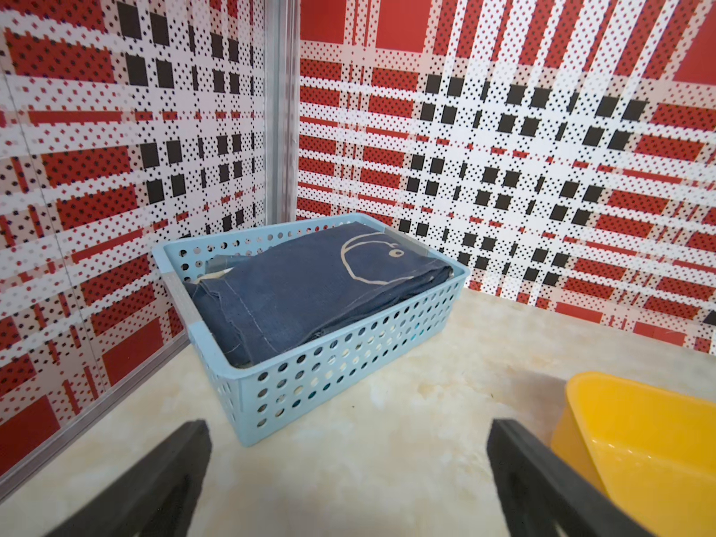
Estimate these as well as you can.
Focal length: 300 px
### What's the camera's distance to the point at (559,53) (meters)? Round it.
Depth: 0.38 m.

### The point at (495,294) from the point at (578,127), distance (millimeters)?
Straight line: 258 mm.

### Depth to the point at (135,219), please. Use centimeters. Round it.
About 29 cm from the camera.

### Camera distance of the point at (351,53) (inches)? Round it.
Roughly 17 in.

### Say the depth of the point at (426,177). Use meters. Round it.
0.49 m from the camera.

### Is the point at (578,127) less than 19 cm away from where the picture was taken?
no

